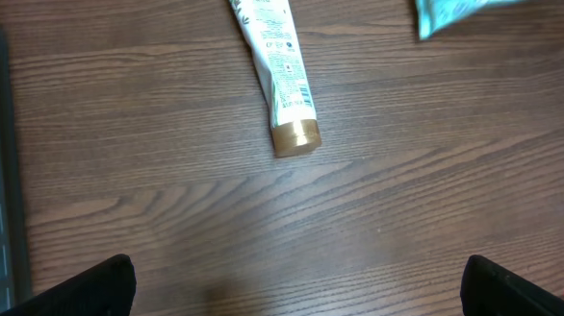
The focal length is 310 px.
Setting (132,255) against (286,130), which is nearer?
(286,130)

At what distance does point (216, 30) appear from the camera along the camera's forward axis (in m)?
0.359

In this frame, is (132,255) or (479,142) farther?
(479,142)

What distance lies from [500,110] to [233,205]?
13.46 inches

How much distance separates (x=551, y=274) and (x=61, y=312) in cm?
48.2

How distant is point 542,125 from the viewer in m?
0.375

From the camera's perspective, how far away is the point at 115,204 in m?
0.332

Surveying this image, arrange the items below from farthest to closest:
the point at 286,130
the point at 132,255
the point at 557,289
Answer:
the point at 557,289, the point at 132,255, the point at 286,130

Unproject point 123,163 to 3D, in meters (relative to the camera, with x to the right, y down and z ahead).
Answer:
(-0.168, 0.006, 0.336)

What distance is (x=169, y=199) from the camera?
0.336 metres

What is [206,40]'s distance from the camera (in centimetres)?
35.7

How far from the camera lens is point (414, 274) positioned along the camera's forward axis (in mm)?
346

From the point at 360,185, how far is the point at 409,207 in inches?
2.49

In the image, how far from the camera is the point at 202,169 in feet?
1.120

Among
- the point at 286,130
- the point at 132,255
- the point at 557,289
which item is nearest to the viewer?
the point at 286,130

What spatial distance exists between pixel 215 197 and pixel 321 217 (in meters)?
0.119

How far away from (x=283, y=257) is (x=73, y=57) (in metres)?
0.315

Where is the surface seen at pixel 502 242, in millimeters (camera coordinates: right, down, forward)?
(262, 101, 357)

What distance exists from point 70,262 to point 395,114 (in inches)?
15.16

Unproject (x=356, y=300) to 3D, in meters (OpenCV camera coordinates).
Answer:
(0.083, 0.157, 0.339)

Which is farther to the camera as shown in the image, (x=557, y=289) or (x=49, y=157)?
(x=557, y=289)

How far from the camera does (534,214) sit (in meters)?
0.363

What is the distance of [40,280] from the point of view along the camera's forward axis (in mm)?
319
